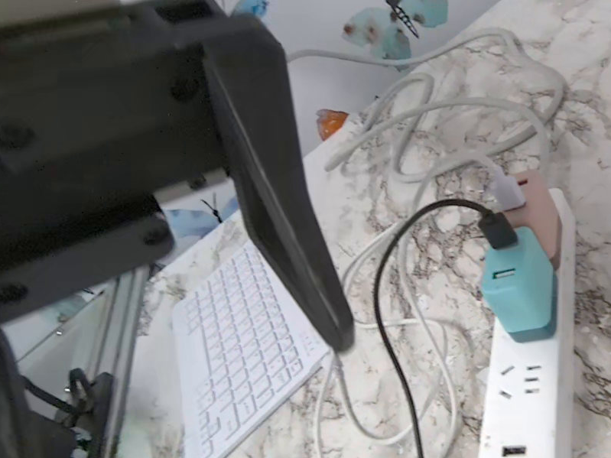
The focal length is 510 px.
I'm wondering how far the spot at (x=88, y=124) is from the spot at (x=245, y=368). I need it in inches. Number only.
13.9
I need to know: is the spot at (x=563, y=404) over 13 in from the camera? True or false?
false
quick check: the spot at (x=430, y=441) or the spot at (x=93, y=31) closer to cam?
spot at (x=93, y=31)
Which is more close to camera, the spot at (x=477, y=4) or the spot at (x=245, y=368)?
spot at (x=245, y=368)
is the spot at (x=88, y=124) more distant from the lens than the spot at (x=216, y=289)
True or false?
false
